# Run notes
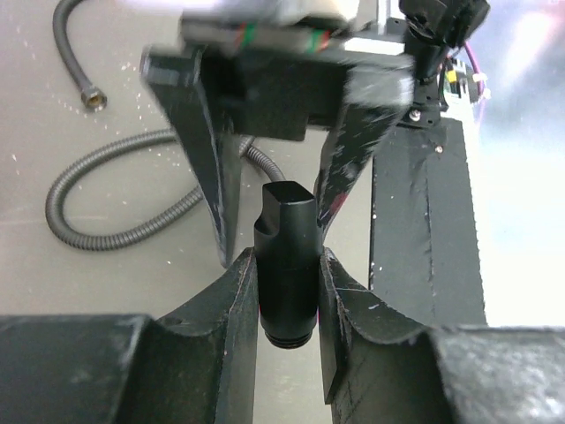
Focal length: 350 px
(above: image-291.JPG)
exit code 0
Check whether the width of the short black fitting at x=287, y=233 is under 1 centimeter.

nope

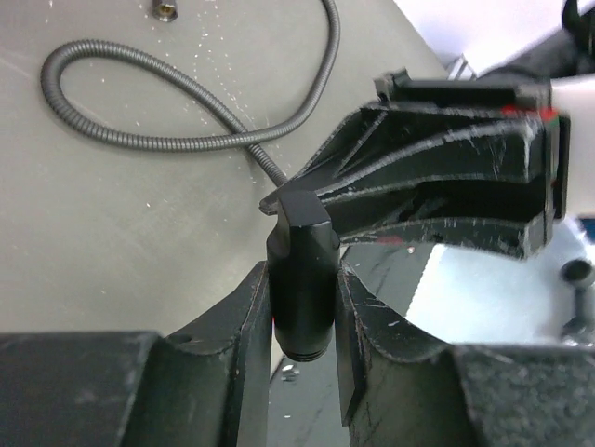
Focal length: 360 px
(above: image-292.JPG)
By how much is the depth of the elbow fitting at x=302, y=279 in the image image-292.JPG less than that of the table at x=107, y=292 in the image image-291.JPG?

18.6 centimeters

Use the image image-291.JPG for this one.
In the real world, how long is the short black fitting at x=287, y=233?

6.5 centimeters

